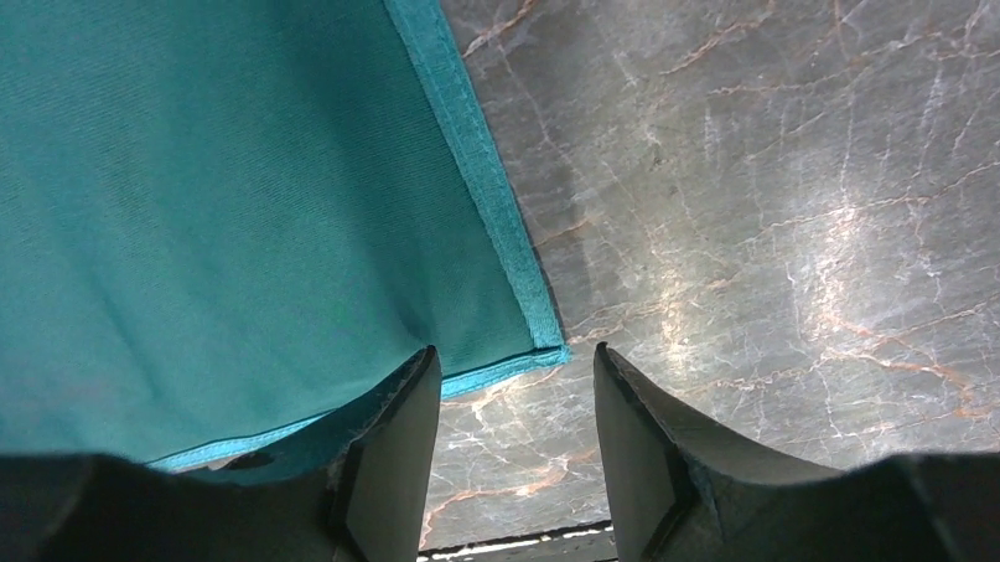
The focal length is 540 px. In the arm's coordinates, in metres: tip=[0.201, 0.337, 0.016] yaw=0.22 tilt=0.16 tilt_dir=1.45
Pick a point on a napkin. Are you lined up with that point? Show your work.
Napkin: at (248, 200)
Where the gripper would land: (515, 339)
Gap right in the picture: about -0.060 m
Gap up in the picture: about 0.049 m
Picture right, in the arm's axes = (cos(yaw), sin(yaw)) = (cos(0.22), sin(0.22)) = (0.976, 0.218)
Picture up, in the arm's axes = (-sin(yaw), cos(yaw)) = (-0.218, 0.976)
Move = gap right * picture right + gap up * picture up = -0.060 * (0.976, 0.218) + 0.049 * (-0.218, 0.976) = (-0.069, 0.035) m
Target = tip + move = (0.201, 0.337) + (-0.069, 0.035) = (0.132, 0.372) m
Length of the move = sqrt((-0.069)^2 + 0.035^2) = 0.077 m
Lined up (within 0.02 m)? 0.077 >= 0.02, so no
